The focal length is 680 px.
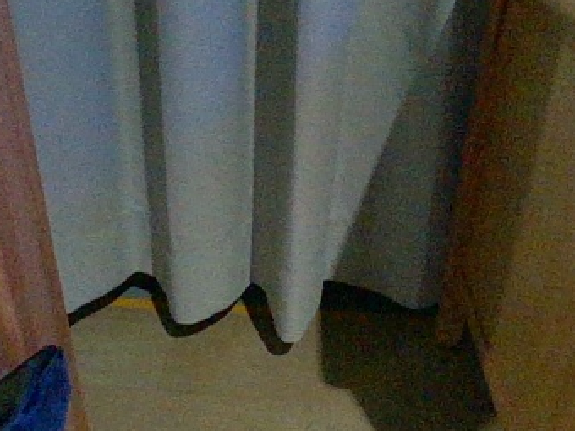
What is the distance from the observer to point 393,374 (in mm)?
824

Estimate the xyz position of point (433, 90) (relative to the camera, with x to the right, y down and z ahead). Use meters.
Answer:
(0.158, -0.135, 0.737)

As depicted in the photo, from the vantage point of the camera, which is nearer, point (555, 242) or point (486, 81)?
point (555, 242)

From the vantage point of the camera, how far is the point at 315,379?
81.5cm

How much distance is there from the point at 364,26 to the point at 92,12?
27.8cm

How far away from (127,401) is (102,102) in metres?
0.346

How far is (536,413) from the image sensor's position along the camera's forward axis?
51.8 cm

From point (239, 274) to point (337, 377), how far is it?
6.94 inches

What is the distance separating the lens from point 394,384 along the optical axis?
0.810 metres

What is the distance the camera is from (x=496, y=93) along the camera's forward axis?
647 millimetres

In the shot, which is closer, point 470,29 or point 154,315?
point 470,29

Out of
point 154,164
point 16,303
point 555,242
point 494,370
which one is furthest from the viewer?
point 154,164

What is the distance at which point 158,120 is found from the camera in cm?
74.2

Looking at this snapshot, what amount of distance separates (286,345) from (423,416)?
198 millimetres

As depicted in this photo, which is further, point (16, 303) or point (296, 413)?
point (296, 413)

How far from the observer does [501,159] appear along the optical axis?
2.050 ft

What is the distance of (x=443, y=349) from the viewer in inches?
34.06

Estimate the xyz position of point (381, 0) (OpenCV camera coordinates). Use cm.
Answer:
(9.6, -21.9, 69.6)

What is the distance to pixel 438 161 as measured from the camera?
776 mm

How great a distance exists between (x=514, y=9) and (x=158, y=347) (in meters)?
0.573

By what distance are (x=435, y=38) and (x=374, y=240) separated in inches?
10.84

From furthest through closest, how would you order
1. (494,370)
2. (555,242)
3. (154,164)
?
1. (154,164)
2. (494,370)
3. (555,242)

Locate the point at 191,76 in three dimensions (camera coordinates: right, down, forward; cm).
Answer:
(-9.7, -14.1, 68.8)
